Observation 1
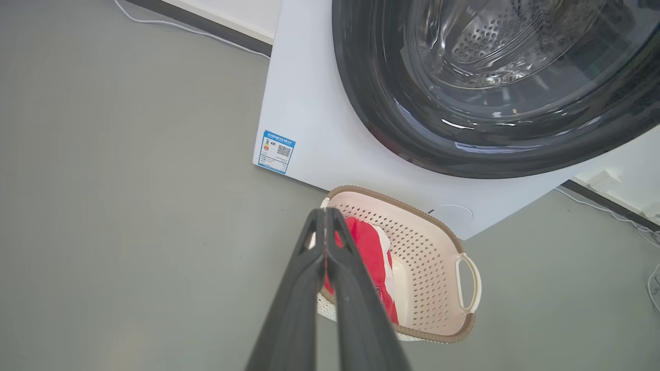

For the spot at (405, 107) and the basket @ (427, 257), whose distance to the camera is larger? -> basket @ (427, 257)
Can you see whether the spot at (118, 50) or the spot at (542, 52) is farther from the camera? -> spot at (118, 50)
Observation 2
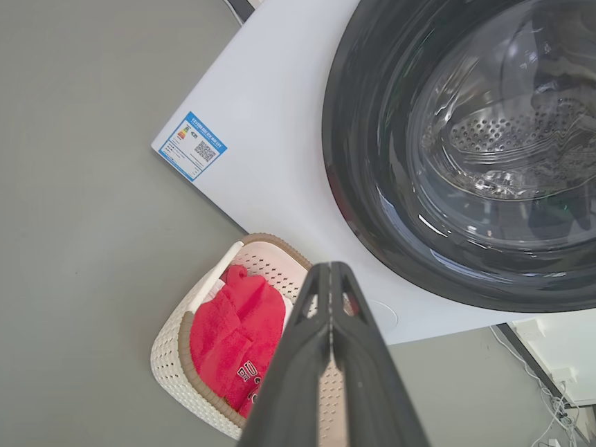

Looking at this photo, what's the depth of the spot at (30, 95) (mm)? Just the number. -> 472
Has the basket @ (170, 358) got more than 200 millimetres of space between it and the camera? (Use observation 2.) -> Yes
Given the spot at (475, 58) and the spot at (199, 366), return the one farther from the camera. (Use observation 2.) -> spot at (199, 366)
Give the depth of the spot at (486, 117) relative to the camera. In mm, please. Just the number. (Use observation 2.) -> 366
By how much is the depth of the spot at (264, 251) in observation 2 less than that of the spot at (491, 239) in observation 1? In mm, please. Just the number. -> 232
